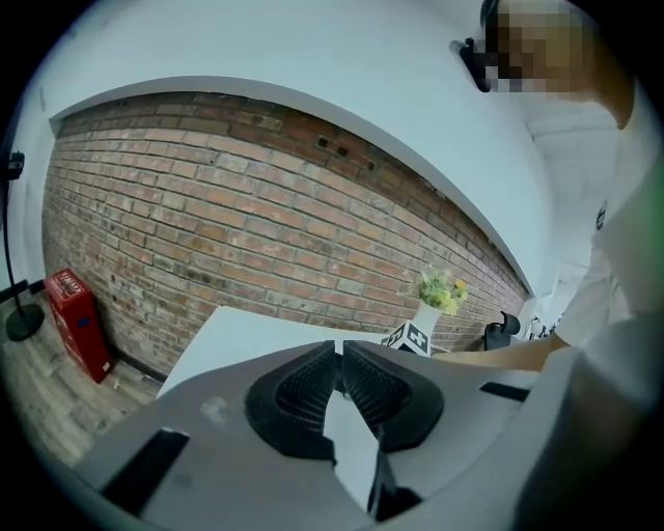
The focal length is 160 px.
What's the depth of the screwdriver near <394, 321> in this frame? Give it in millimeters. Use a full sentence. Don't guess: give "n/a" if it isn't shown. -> n/a
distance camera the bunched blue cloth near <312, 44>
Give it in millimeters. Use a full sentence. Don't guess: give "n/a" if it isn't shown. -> n/a
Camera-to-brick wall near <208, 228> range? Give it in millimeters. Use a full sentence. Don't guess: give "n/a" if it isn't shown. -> The camera sees the brick wall near <208, 228> at a depth of 440 mm.
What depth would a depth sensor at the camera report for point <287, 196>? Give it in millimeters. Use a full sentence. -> As far as I can tell, point <287, 196> is 483 mm from the camera.
